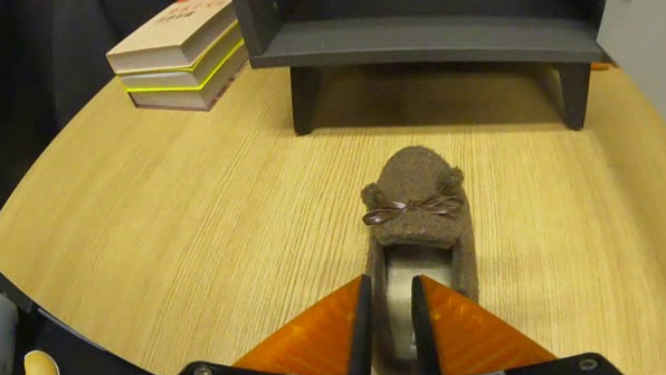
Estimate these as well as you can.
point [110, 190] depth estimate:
39.4 centimetres
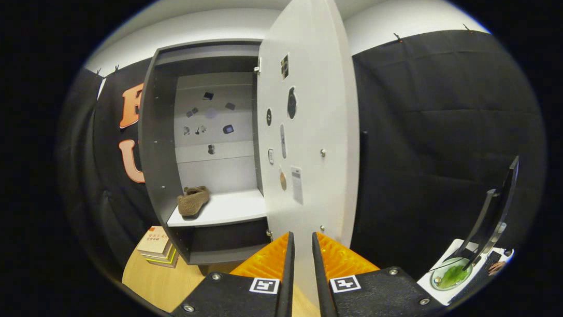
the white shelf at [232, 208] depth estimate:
51.1 centimetres
